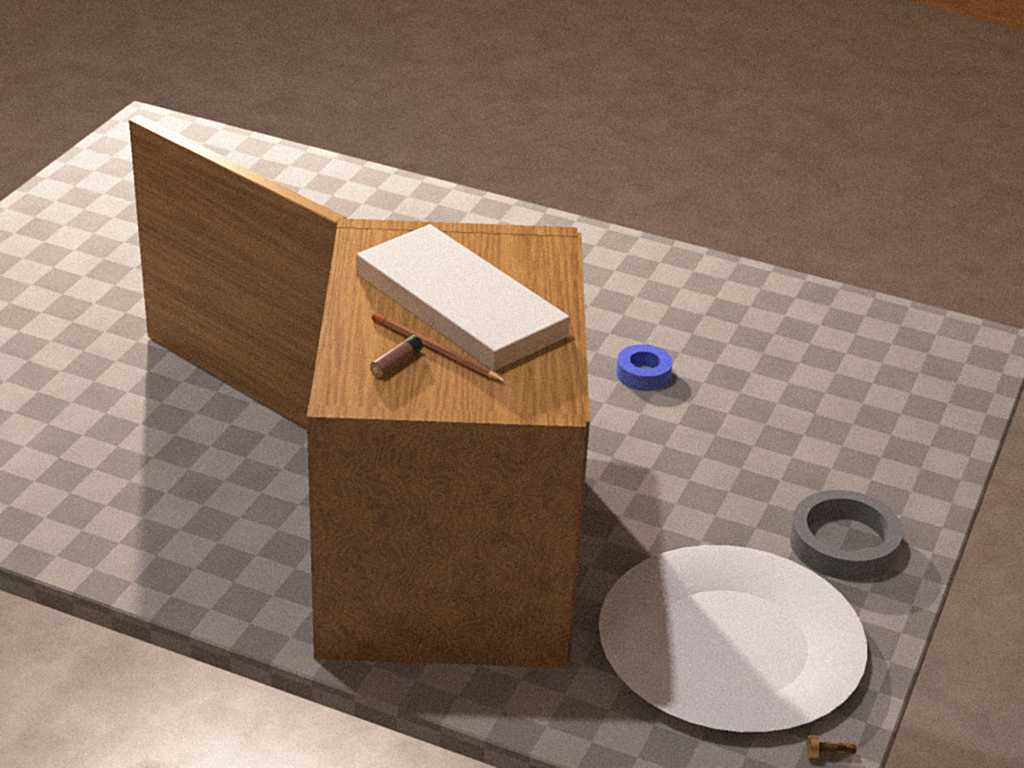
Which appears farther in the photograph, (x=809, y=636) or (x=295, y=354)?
(x=295, y=354)

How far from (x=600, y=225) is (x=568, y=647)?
2.384 feet

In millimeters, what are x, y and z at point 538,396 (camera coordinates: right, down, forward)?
(21, 10, 1483)

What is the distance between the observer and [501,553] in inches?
60.24

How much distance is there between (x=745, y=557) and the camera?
1.711 m

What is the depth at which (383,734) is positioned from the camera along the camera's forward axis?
268.2 cm

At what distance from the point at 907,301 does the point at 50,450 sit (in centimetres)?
94.3

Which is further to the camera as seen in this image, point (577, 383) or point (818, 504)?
point (818, 504)

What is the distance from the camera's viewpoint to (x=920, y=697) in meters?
2.786

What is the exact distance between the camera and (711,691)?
1584 millimetres

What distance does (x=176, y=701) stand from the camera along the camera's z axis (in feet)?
8.915

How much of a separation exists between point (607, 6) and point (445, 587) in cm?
335.1

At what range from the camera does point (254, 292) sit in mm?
1812

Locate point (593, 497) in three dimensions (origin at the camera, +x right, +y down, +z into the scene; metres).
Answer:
(0.078, 0.108, 1.793)

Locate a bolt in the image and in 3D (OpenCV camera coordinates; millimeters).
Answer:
(827, 747), at (256, 296, 1526)

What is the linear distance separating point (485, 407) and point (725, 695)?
335mm

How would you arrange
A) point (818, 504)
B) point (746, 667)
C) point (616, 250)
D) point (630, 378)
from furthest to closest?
point (616, 250), point (630, 378), point (818, 504), point (746, 667)

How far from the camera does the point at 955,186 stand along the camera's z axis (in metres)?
4.034
